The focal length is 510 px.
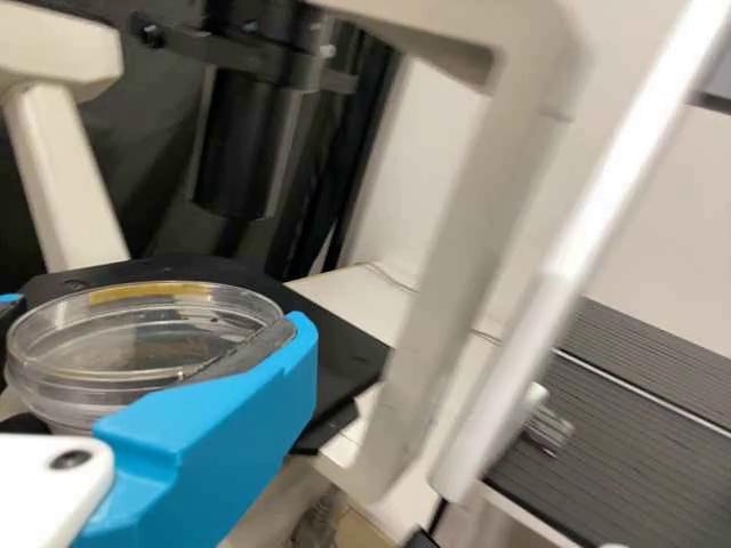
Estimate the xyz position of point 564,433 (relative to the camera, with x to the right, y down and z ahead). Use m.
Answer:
(0.137, 0.110, 0.355)

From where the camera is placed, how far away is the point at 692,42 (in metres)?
0.24

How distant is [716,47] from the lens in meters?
0.23

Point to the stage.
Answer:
(331, 353)

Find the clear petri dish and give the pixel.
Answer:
(115, 341)

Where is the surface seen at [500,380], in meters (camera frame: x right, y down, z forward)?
(0.067, 0.053, 0.255)

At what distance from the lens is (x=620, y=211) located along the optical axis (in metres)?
0.25

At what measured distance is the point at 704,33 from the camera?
23.5cm

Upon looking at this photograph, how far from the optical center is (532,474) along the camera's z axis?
1.010ft

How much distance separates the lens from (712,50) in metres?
0.23

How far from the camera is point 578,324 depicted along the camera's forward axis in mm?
580

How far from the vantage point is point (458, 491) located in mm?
261

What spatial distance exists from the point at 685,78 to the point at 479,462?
0.677 feet
